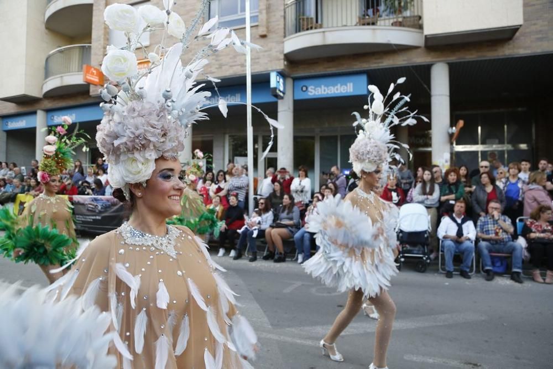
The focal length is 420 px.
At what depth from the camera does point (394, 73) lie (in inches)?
539

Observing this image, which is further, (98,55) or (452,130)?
(98,55)

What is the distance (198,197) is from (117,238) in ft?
18.4

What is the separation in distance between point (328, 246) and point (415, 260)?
630 centimetres

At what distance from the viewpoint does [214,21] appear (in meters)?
2.27

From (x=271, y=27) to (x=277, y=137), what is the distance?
4270 mm

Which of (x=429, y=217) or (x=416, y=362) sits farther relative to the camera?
(x=429, y=217)

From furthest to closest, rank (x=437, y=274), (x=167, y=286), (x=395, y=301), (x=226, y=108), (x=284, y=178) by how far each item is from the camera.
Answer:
(x=284, y=178) → (x=437, y=274) → (x=395, y=301) → (x=226, y=108) → (x=167, y=286)

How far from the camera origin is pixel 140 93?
2.06 meters

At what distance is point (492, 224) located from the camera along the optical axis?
8.30m

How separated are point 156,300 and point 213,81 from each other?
1.27 metres

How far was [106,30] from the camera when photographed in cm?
1839

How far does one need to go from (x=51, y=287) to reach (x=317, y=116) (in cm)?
1587

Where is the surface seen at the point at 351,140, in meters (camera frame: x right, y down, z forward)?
(3.07, -1.81, 17.08)

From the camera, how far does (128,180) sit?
2068 millimetres

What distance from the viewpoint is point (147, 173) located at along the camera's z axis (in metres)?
2.06

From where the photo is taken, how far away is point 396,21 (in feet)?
43.0

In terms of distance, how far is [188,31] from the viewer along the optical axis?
212 cm

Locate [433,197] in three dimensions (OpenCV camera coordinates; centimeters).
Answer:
(354, 29, 940)

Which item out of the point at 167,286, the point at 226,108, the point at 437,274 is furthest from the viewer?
the point at 437,274

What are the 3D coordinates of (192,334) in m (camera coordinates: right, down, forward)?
(-0.41, 0.73, 2.02)

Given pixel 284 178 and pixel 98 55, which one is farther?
pixel 98 55

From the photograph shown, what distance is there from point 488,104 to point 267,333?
15.8 metres
